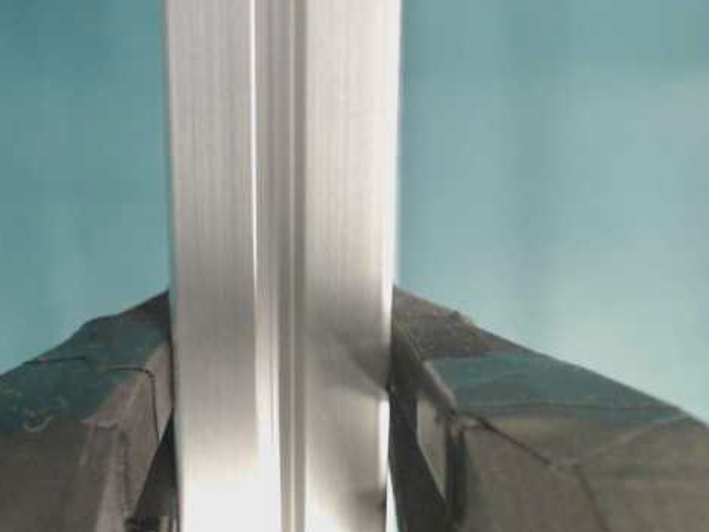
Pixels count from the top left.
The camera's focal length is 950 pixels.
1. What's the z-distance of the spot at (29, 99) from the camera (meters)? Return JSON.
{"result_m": 0.397}
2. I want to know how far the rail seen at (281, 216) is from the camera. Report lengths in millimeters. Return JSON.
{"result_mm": 125}
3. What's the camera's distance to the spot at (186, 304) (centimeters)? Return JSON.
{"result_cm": 12.5}
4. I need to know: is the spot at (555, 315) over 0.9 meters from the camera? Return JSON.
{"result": false}
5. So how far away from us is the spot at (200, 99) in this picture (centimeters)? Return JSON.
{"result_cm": 12.0}
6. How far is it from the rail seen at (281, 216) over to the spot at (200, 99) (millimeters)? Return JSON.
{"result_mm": 18}
